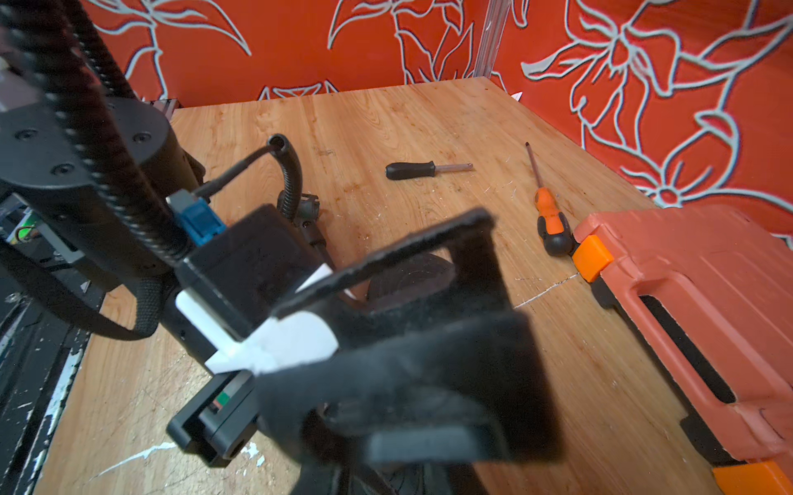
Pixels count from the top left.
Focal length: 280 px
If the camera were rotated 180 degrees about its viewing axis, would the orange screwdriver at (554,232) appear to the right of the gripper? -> No.
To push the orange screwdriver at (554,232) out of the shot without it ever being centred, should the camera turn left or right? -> Left.
